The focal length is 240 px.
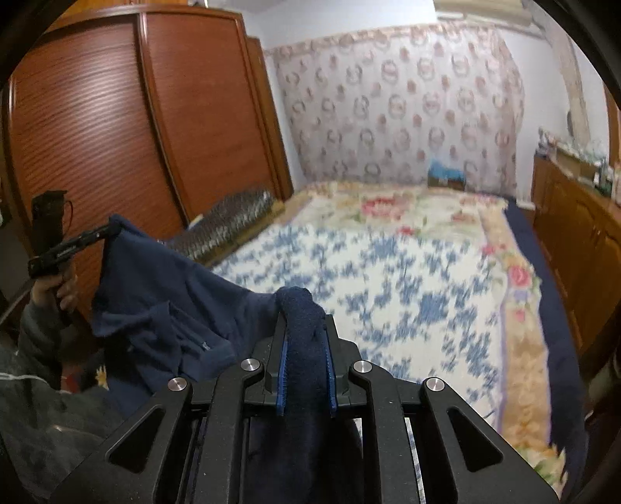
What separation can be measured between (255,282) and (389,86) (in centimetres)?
208.5

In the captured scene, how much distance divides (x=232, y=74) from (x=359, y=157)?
56.68 inches

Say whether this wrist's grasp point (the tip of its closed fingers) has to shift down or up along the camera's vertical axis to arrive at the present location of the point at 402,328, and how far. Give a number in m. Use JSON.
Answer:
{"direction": "down", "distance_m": 0.059}

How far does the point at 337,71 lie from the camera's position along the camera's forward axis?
1.696m

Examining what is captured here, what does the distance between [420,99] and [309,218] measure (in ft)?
4.946

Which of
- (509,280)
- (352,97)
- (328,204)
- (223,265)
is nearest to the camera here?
(223,265)

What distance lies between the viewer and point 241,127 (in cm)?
122.2

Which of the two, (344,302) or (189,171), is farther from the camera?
(189,171)

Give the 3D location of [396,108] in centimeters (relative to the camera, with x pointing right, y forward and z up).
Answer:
(80.6, 168.4, 130.4)

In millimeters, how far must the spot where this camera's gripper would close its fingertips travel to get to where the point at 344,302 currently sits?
238

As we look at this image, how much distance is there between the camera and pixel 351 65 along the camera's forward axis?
5.278 ft

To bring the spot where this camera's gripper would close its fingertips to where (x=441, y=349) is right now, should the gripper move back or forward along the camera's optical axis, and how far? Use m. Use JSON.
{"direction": "forward", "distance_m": 0.118}

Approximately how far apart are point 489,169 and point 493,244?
1293 mm

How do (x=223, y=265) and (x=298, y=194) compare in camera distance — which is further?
(x=298, y=194)

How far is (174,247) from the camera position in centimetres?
50.9

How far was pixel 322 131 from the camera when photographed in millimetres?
2141

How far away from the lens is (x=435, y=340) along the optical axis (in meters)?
0.262

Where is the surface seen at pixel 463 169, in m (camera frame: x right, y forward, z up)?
(1.400, 1.662, 0.776)

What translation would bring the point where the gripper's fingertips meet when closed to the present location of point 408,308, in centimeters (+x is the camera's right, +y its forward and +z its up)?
(14.9, 18.9, -3.7)

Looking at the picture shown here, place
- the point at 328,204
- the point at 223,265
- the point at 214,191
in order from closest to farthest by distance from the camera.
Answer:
1. the point at 223,265
2. the point at 214,191
3. the point at 328,204

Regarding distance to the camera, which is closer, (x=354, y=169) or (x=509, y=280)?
(x=509, y=280)

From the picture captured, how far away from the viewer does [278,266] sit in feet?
1.556

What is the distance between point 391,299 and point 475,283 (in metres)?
0.153

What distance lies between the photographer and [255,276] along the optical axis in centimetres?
46.1

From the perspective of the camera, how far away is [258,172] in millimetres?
1405

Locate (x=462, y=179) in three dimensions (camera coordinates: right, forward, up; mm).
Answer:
(1286, 1573, 635)

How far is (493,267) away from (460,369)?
0.688m
